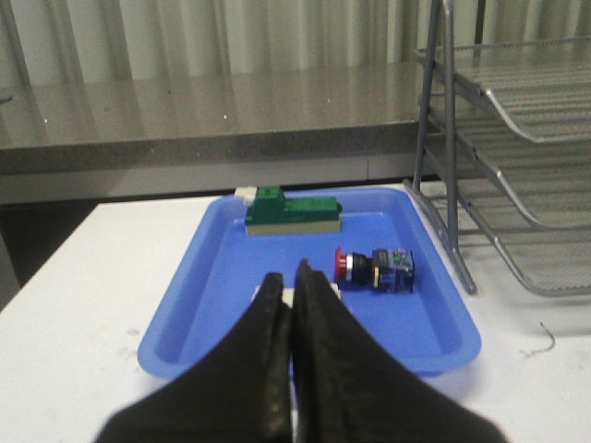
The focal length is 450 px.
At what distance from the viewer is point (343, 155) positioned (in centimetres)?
68.2

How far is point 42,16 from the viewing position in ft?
3.877

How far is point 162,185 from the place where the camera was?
700 millimetres

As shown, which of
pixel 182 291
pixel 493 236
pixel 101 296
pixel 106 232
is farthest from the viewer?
pixel 106 232

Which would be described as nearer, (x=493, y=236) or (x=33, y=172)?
(x=493, y=236)

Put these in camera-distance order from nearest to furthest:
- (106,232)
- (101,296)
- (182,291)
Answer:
(182,291) → (101,296) → (106,232)

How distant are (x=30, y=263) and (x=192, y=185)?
12.07 inches

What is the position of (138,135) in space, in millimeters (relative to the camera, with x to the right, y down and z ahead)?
(-239, -100, 690)

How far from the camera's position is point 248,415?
0.059 meters

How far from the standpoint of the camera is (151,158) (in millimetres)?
679

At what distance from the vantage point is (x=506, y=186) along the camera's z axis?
36.4cm

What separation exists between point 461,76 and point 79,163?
54.3cm

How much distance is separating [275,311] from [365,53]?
3.932 feet

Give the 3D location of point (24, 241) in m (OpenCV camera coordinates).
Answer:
(-0.437, 0.065, 0.735)

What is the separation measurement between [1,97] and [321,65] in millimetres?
792

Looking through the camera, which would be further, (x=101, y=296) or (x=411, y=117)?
(x=411, y=117)

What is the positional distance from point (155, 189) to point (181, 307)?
338 mm

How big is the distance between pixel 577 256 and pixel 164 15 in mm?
1087

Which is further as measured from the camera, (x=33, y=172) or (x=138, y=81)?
(x=138, y=81)

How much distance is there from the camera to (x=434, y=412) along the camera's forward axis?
0.204 ft

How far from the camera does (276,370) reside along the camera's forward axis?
77 mm

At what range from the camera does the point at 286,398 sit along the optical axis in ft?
0.228

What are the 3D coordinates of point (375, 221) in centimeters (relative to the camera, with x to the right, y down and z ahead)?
(10.1, 2.7, 57.8)
